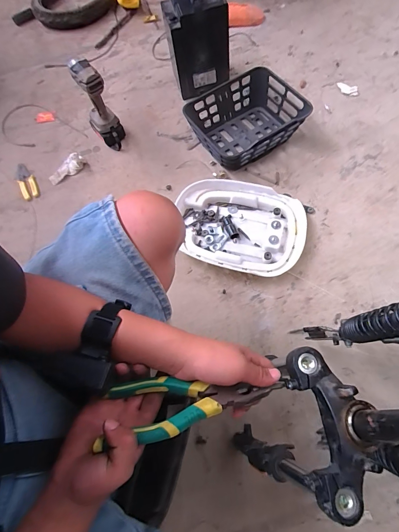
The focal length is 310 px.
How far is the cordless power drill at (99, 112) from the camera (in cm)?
91.0
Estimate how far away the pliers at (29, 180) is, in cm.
98.4
